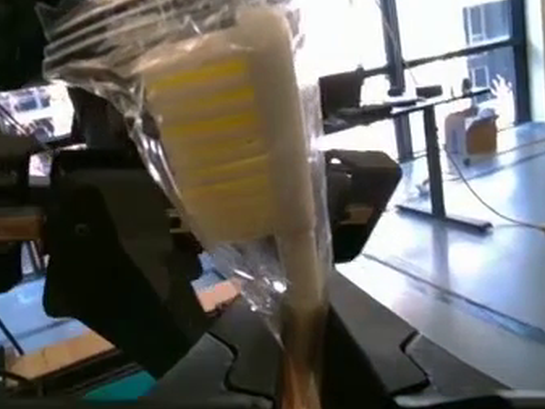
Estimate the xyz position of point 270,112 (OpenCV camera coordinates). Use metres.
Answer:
(0.000, -0.013, 0.076)

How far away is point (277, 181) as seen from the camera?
0.260 feet

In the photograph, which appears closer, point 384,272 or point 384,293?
point 384,293

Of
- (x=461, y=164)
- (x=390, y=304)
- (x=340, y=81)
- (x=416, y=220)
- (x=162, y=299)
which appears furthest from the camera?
(x=461, y=164)

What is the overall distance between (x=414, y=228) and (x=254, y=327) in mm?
3343

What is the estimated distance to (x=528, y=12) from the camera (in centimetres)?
482.9

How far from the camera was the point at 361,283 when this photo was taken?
8.946ft

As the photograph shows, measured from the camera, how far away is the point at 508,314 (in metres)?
2.21

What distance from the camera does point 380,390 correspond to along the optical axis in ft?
0.20

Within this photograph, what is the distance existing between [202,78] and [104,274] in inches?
4.11

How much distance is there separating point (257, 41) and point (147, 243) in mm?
100

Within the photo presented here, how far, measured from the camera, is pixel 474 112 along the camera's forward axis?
4.53 meters

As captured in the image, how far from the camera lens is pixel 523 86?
5040mm

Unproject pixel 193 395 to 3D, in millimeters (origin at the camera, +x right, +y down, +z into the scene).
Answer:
(-9, 21, 58)

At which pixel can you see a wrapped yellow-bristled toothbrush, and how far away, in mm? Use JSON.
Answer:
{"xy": [233, 115], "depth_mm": 76}

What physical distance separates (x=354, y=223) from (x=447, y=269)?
103.22 inches

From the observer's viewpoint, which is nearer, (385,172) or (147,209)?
(147,209)

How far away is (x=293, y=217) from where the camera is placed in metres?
0.08
